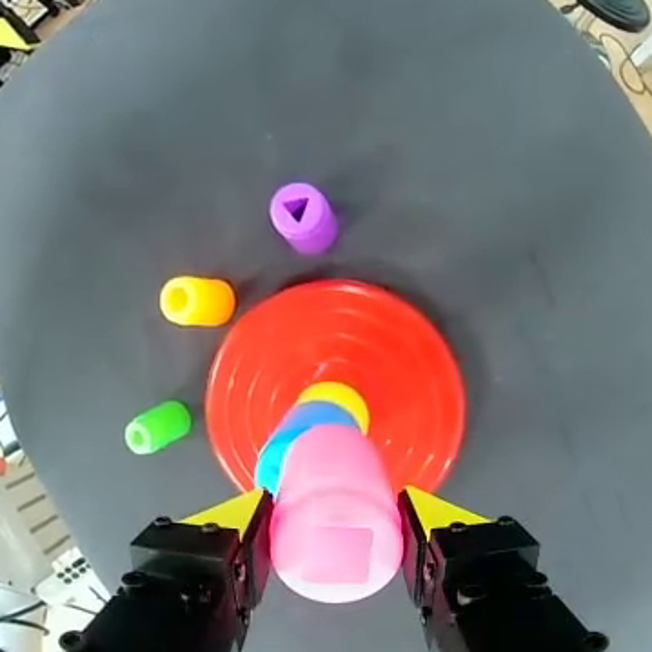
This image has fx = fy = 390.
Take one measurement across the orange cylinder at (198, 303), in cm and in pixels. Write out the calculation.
Real size ≈ 2.9 cm
Edges: (198, 276), (198, 326)
Size in the image = 326 - 276 = 50 px
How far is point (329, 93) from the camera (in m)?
0.234
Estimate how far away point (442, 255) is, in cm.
23.9
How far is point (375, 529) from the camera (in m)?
0.081
